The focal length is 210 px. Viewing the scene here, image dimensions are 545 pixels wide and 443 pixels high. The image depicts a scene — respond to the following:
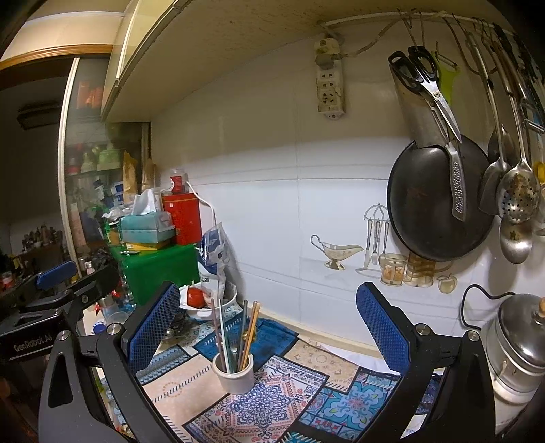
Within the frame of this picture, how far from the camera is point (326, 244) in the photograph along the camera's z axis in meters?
0.49

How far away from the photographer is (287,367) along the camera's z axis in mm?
470

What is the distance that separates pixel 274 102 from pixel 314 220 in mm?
329

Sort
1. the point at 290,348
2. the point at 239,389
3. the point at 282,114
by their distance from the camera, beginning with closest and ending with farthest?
the point at 239,389 < the point at 282,114 < the point at 290,348

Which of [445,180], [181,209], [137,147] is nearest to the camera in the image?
[445,180]

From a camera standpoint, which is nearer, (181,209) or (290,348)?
(290,348)

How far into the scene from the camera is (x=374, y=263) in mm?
424

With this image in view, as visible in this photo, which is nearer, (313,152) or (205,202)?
(313,152)

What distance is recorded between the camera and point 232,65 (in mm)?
510

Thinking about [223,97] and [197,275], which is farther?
[197,275]

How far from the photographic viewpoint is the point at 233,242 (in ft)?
2.29

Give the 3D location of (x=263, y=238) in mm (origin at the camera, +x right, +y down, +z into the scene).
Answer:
(-10, 38, 612)

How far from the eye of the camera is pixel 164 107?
786mm

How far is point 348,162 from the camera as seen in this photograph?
41.4 centimetres

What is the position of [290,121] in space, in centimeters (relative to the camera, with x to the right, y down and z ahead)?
(5.9, -25.8, 47.4)

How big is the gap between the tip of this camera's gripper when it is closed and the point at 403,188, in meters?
0.30

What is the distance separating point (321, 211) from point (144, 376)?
65.6 cm

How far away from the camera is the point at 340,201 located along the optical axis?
1.467ft

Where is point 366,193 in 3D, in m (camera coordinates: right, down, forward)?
(0.211, -0.069, 0.405)

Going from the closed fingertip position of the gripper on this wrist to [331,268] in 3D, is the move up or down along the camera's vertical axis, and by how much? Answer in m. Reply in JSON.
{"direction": "down", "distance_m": 0.068}

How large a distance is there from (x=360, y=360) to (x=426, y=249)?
34.6 centimetres

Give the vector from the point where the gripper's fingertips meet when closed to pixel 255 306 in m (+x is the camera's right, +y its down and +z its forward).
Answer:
(-0.027, 0.147, 0.323)

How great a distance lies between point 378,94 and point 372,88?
0.02 metres

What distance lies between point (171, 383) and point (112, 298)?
0.31m

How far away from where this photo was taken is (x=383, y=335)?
7.2 centimetres

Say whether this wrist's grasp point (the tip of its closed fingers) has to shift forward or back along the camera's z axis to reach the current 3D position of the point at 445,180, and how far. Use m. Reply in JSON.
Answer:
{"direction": "forward", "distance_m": 0.110}

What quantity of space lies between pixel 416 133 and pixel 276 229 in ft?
1.38
